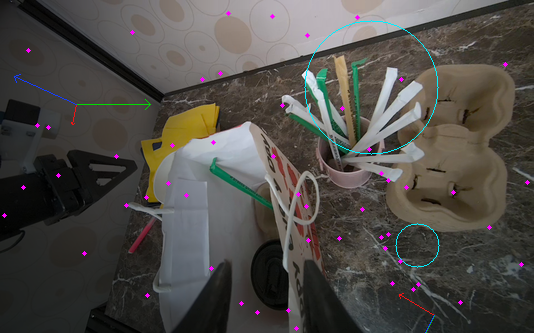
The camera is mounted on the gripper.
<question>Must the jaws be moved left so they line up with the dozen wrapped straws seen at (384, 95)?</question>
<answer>no</answer>
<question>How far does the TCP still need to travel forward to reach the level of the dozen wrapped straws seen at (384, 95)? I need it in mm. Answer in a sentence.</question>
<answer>In the gripper's forward direction, the gap from the tips to the dozen wrapped straws seen at (384, 95) measures 207 mm.</answer>
